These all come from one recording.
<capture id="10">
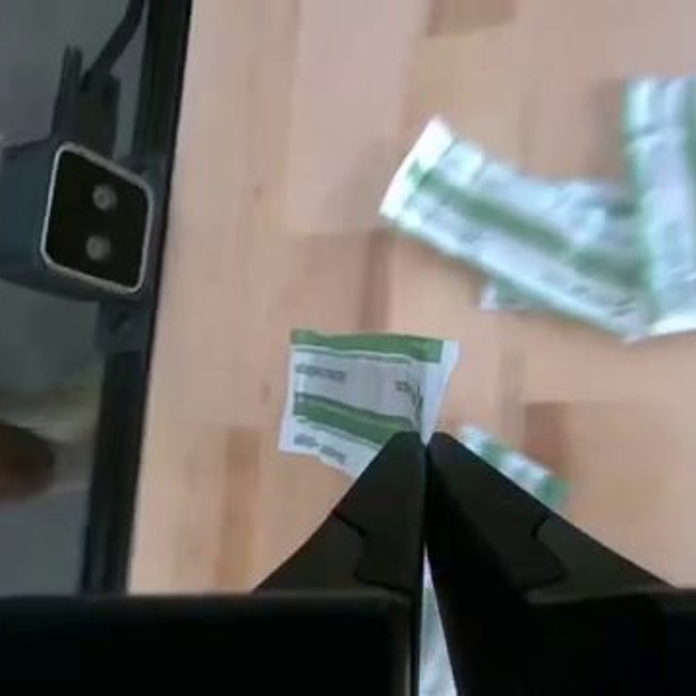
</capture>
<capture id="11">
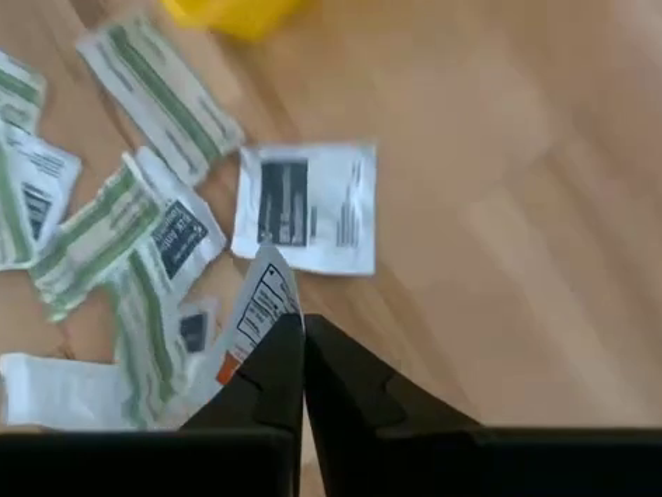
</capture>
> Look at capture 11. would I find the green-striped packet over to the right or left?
left
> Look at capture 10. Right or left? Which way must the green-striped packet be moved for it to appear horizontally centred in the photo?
left
